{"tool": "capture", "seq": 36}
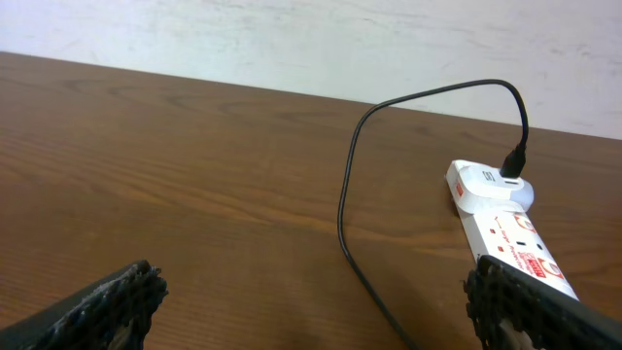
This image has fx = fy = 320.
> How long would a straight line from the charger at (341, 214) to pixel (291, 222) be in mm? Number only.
54
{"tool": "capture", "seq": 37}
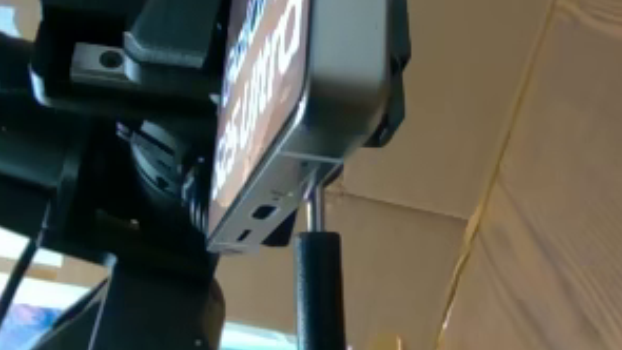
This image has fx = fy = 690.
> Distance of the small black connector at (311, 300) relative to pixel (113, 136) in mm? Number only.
181
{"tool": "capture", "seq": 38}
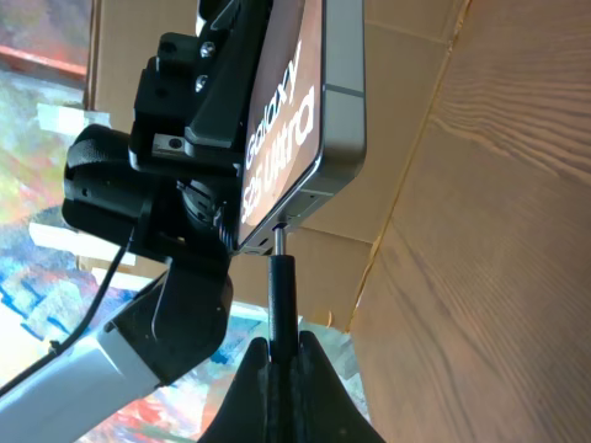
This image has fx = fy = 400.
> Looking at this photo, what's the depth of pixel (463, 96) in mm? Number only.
585
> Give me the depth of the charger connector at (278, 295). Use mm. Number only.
92
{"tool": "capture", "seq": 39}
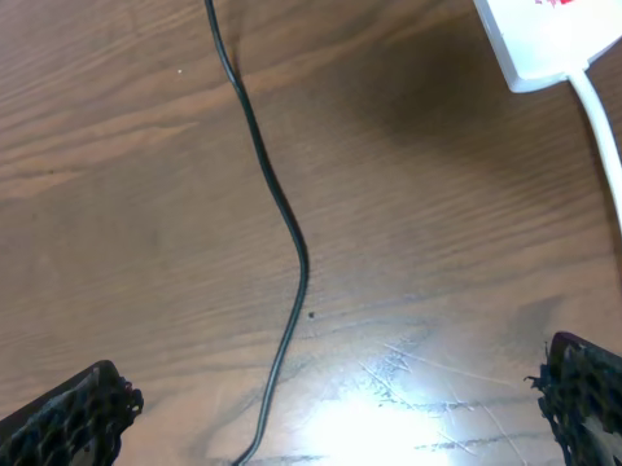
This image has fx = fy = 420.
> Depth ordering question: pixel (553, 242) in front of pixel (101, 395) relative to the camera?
no
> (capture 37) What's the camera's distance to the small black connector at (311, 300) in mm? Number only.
91
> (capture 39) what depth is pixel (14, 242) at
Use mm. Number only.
341
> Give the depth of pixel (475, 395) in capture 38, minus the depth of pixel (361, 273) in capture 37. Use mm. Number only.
-440
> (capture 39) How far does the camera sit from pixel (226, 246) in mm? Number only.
291
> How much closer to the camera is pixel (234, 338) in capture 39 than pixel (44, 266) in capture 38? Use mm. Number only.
566
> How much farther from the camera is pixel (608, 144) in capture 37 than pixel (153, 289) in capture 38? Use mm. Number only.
272
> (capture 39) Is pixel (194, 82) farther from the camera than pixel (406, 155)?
yes
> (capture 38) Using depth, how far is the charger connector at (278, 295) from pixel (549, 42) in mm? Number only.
461
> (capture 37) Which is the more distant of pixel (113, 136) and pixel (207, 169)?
pixel (113, 136)
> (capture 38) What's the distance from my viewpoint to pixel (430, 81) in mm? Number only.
687
